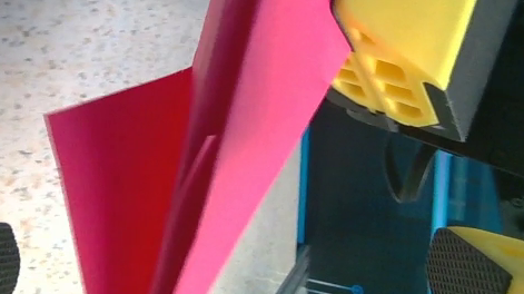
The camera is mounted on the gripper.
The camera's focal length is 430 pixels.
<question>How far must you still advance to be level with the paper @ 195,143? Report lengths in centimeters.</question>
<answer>1.6 centimeters</answer>
